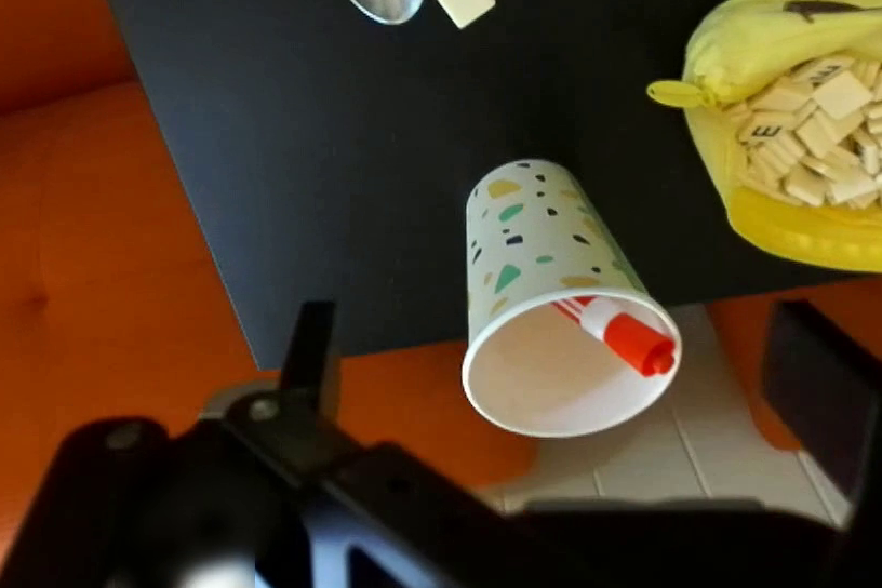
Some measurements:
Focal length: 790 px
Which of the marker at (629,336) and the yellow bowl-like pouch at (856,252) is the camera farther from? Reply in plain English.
Between the marker at (629,336) and the yellow bowl-like pouch at (856,252), the greater distance from the camera belongs to the yellow bowl-like pouch.

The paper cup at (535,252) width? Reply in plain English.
A grasp on the paper cup at (535,252) requires a jaw opening of about 79 mm.

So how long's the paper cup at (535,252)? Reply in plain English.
Tip to tip, the paper cup at (535,252) measures about 118 mm.

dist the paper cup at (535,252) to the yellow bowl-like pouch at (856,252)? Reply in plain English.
Between the paper cup at (535,252) and the yellow bowl-like pouch at (856,252), the distance is 177 mm.

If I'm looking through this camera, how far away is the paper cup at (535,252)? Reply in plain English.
The camera sees the paper cup at (535,252) at a depth of 312 mm.

